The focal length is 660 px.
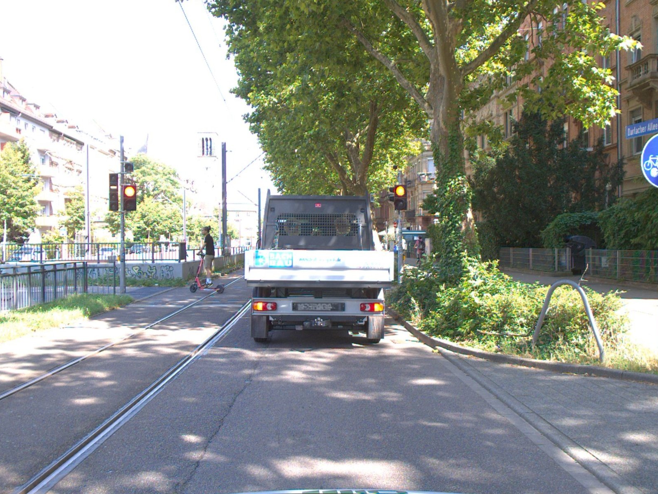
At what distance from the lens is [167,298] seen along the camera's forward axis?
1867cm

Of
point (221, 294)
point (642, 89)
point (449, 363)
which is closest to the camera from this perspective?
point (449, 363)

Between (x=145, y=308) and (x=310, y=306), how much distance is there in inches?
290

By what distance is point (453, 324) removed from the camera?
10399 mm

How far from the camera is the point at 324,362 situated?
8.61 m

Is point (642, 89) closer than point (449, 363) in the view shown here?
No

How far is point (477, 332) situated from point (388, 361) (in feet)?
5.26

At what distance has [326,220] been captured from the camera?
11631mm

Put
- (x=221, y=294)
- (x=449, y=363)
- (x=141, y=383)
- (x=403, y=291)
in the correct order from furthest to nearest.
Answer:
(x=221, y=294)
(x=403, y=291)
(x=449, y=363)
(x=141, y=383)

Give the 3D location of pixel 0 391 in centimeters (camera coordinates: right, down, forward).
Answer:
(-345, 144, 693)

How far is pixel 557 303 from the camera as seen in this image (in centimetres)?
893

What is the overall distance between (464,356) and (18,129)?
71.5m

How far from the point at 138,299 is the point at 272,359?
32.4ft

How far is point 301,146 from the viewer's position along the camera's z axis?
27015mm

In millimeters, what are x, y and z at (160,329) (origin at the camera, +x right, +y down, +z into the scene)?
(-3044, 1411, 11923)

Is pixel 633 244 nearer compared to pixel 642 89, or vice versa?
pixel 633 244

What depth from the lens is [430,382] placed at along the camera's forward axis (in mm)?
7370

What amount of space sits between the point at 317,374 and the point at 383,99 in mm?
21889

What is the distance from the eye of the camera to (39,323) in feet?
37.1

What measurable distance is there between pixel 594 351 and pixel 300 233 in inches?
209

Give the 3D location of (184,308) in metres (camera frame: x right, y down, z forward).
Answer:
(-3.43, 1.39, 15.70)

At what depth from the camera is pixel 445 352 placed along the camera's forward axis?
939cm
